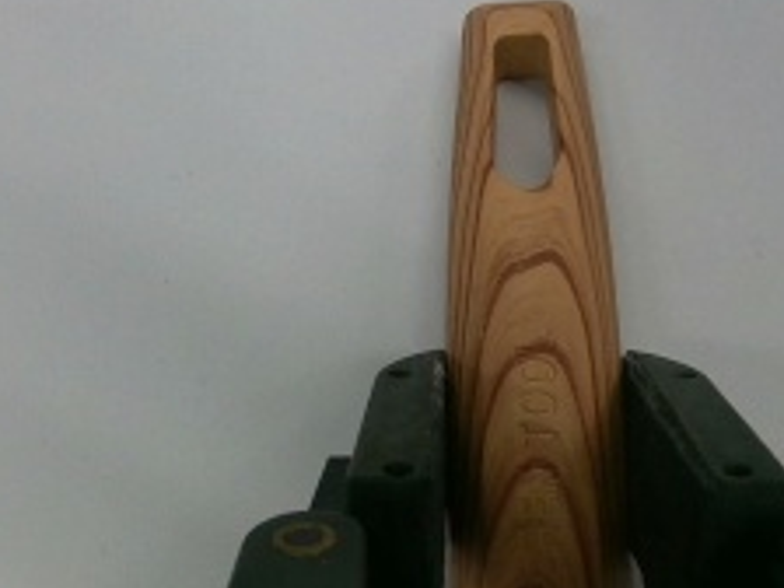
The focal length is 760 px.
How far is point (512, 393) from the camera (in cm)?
8.7
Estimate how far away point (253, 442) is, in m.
0.113
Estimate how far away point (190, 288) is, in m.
0.114
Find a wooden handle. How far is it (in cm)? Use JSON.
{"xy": [540, 579], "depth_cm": 8.4}
